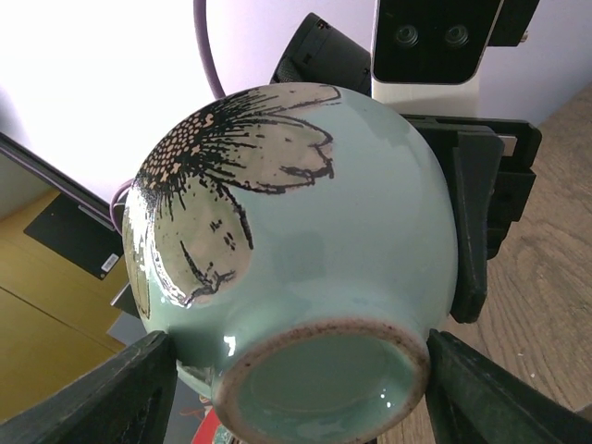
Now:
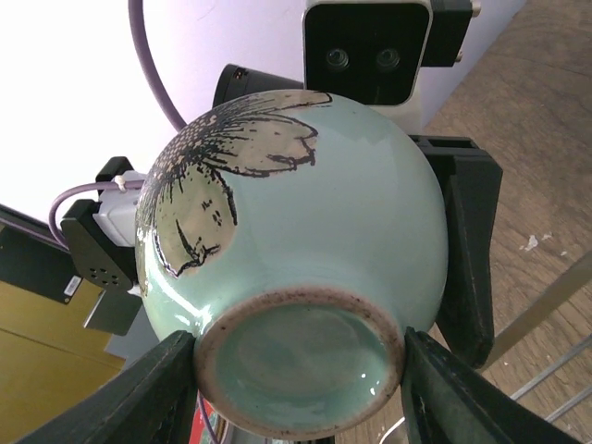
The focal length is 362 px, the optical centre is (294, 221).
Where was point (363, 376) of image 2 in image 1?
moved
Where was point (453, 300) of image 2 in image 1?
moved
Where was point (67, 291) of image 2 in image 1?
[104, 267]
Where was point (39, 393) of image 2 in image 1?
[38, 364]
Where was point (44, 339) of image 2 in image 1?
[53, 311]
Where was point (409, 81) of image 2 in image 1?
moved
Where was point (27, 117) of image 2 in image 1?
[108, 93]
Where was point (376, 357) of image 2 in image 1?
moved
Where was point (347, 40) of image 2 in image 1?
moved
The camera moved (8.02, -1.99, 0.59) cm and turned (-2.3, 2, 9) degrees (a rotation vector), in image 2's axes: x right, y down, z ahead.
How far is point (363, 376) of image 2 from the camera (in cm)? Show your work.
In image 1: it moved, so can't triangulate
Depth by eye: about 9.3 cm
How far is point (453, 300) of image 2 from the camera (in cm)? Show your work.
In image 1: it moved, so can't triangulate
Depth by eye: about 11.9 cm
